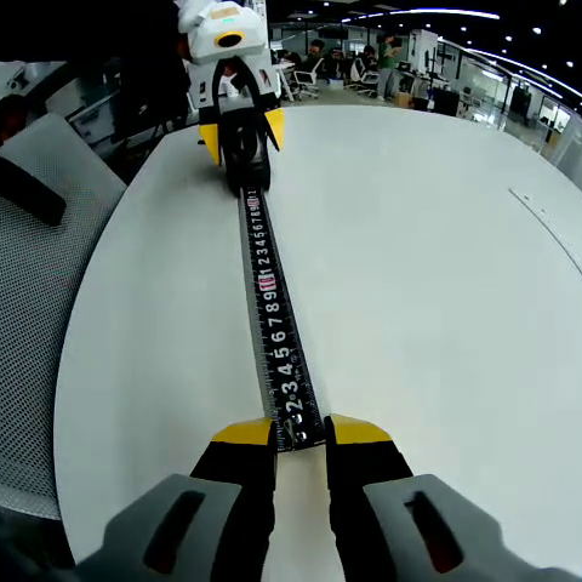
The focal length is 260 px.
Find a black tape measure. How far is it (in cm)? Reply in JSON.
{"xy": [283, 375], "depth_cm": 13.2}
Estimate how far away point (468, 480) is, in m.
0.09
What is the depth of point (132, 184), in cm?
31.4
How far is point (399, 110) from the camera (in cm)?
51.3
